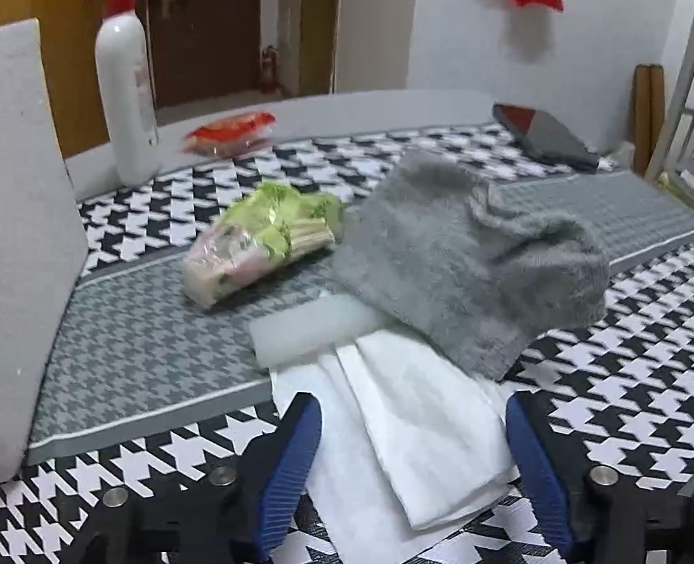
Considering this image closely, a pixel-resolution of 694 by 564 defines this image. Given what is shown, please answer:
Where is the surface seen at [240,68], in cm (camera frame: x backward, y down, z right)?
(-322.8, -200.2, -107.9)

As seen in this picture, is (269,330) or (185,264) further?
(185,264)

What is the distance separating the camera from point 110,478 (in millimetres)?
119

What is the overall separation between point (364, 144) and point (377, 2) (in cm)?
135.5

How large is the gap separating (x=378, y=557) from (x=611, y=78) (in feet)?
7.017

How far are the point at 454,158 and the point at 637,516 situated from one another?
311 millimetres

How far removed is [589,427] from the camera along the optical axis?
0.128 meters

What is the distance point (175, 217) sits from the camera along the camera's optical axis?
0.253m

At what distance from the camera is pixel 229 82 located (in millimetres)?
3272

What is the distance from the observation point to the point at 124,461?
12.4 cm

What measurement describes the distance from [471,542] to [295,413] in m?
0.071

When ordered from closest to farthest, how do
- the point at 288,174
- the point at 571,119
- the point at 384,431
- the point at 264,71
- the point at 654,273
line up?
1. the point at 384,431
2. the point at 654,273
3. the point at 288,174
4. the point at 571,119
5. the point at 264,71

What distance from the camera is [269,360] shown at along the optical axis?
0.498ft

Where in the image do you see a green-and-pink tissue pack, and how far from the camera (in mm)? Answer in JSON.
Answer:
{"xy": [257, 237], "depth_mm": 182}

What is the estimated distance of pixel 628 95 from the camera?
150.6 centimetres

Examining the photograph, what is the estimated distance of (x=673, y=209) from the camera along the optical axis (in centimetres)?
27.2

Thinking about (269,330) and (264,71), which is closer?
(269,330)

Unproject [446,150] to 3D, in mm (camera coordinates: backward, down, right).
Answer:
(-329, -119, 86)

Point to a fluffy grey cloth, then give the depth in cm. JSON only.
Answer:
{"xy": [467, 262], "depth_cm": 15.1}
